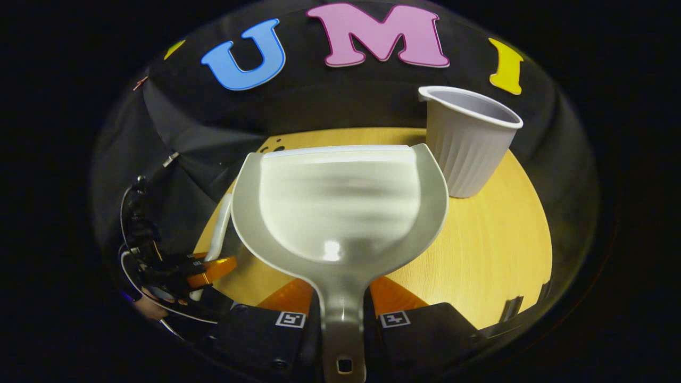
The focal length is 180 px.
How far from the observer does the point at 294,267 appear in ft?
0.410

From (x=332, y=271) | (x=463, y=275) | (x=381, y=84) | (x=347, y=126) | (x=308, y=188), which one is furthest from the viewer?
(x=347, y=126)

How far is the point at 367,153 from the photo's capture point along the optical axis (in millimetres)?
175

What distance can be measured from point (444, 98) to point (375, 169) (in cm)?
34.2

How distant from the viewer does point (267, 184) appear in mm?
179

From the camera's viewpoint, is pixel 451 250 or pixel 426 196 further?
pixel 451 250

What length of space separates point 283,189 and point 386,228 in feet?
0.383

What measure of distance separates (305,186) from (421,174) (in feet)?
0.407

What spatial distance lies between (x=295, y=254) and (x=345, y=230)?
0.181ft

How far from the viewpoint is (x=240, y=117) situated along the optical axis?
564mm

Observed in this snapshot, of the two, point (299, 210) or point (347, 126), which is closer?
point (299, 210)

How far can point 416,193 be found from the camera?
163 millimetres

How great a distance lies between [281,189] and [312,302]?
0.434ft

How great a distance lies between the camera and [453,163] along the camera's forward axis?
29.3 centimetres

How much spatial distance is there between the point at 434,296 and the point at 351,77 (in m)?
0.680

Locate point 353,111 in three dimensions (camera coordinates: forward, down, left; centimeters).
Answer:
(55.3, -35.1, -4.4)

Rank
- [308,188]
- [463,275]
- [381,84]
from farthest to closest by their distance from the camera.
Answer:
[381,84] > [463,275] > [308,188]

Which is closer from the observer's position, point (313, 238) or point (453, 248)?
point (313, 238)

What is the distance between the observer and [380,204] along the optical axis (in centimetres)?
16.5

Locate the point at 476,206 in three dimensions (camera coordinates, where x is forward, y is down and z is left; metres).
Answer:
(0.340, 0.032, -0.354)

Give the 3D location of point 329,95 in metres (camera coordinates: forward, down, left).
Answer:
(0.489, -0.391, 0.041)

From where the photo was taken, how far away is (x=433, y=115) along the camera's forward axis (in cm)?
26.6

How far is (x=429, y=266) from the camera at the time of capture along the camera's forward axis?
28.2 cm
